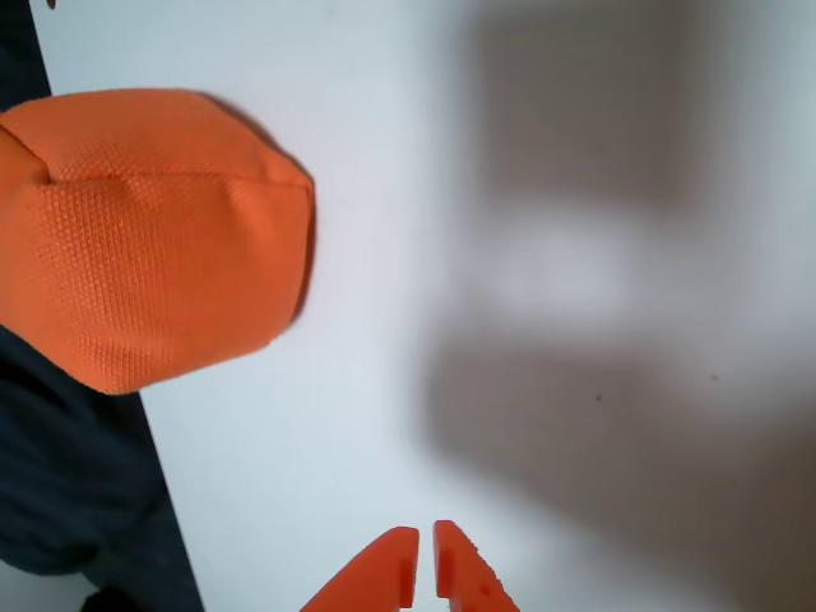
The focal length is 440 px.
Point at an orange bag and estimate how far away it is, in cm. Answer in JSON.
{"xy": [157, 226], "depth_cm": 8.5}
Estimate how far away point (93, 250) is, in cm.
8.1
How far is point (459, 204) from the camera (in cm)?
9.4
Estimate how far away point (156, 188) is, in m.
0.084
